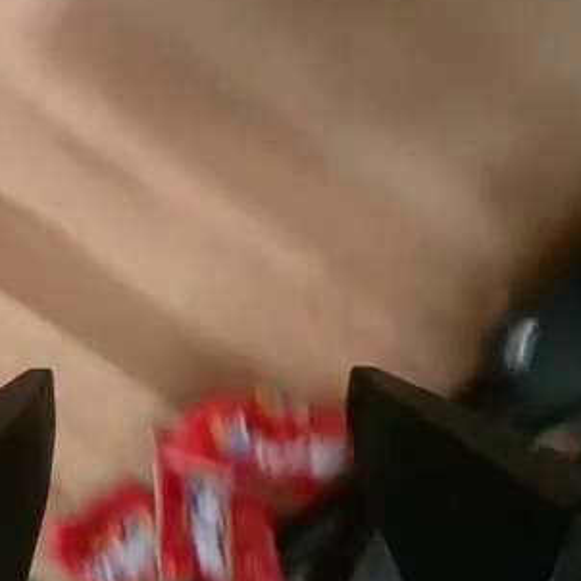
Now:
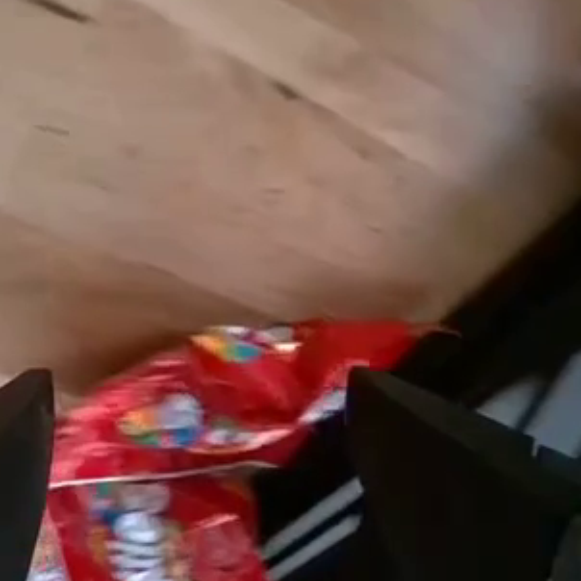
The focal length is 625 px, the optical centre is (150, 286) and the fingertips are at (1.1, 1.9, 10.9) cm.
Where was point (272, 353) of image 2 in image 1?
[297, 413]
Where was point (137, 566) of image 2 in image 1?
[206, 539]
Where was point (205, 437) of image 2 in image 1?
[254, 456]
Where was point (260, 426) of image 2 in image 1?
[286, 458]
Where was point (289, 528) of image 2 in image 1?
[293, 547]
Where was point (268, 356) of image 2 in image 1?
[294, 415]
